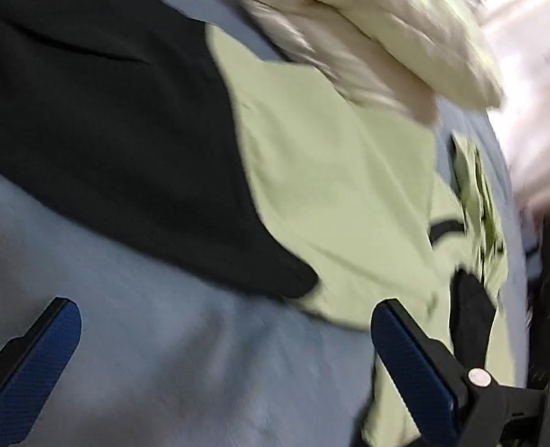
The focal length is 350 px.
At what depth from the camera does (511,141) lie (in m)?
1.240

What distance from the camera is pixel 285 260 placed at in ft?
0.674

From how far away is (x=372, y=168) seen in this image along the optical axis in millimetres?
311

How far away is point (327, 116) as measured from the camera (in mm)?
285

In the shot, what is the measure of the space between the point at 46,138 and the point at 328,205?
7.52 inches

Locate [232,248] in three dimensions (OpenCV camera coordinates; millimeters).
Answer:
(-22, 13, 184)

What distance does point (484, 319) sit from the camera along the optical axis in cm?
46.3

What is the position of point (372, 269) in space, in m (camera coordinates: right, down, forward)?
(0.074, 0.034, 0.256)

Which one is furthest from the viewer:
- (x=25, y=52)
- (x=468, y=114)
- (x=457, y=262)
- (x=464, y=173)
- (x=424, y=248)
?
(x=468, y=114)

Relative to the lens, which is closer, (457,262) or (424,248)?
(424,248)

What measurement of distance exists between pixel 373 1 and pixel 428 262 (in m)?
0.246

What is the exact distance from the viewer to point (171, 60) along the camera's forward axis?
186mm

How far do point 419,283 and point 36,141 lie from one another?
0.317m

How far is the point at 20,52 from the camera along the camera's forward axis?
5.07 inches

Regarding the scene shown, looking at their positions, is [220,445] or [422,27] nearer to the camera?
[220,445]

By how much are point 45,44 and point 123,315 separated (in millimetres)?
152

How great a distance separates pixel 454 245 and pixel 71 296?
1.537ft

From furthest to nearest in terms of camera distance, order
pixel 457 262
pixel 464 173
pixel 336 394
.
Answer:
pixel 464 173 > pixel 457 262 > pixel 336 394

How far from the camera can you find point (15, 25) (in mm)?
130

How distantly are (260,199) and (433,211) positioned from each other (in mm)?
308

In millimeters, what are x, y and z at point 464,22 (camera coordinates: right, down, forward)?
(192, -186, 258)

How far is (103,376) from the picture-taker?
129mm

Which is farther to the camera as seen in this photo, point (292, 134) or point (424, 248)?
point (424, 248)
